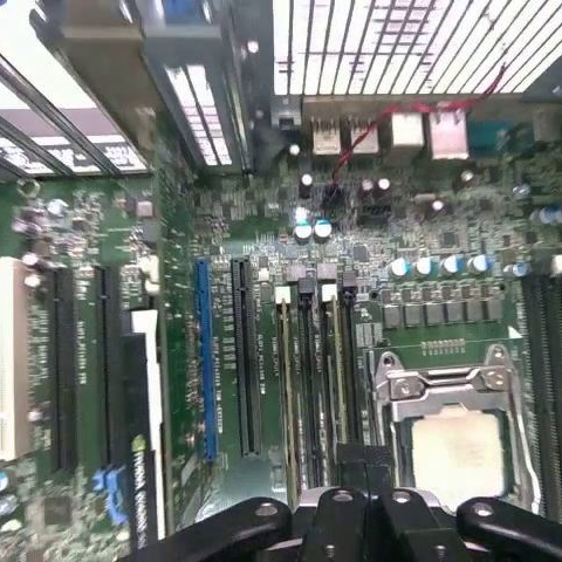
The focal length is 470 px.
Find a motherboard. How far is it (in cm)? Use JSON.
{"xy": [179, 338], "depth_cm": 16.6}
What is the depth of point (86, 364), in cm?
21.0
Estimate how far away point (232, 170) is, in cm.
22.1
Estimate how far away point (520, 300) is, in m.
0.235
